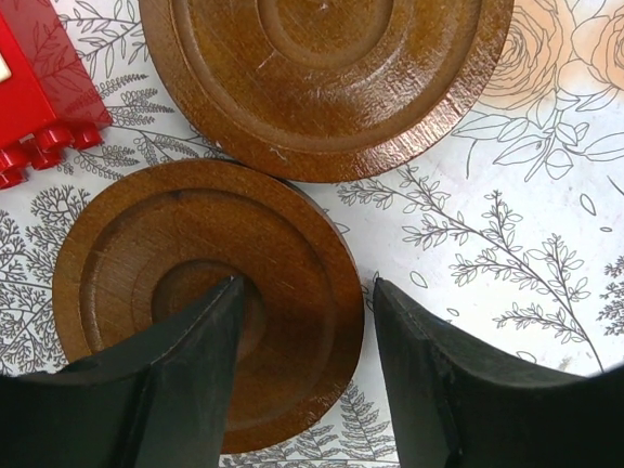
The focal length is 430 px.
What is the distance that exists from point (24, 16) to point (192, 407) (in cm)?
11.6

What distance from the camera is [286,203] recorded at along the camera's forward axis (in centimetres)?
13.6

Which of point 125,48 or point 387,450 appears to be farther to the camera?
point 387,450

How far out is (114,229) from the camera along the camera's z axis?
141 millimetres

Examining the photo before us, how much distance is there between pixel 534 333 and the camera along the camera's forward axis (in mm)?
154

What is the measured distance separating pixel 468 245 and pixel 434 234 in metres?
0.012

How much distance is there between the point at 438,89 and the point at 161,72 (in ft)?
0.279

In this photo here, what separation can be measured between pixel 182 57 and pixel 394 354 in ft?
0.354

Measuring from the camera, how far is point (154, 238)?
142mm

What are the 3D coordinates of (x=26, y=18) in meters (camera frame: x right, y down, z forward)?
(-0.080, -0.061, 0.119)

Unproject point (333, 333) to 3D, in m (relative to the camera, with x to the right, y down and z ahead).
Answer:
(0.007, 0.035, 0.148)

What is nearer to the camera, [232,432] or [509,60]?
[509,60]

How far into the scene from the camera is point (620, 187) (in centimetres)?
14.2

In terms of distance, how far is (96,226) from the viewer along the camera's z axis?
0.456 ft

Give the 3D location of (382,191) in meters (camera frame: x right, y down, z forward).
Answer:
(0.024, -0.015, 0.145)

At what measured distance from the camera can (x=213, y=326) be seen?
111mm

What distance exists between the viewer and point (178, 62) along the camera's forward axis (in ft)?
0.425

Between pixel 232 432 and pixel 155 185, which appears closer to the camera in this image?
pixel 155 185

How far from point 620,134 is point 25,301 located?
0.220 meters

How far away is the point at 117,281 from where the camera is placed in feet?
0.476

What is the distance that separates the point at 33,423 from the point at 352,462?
0.150m
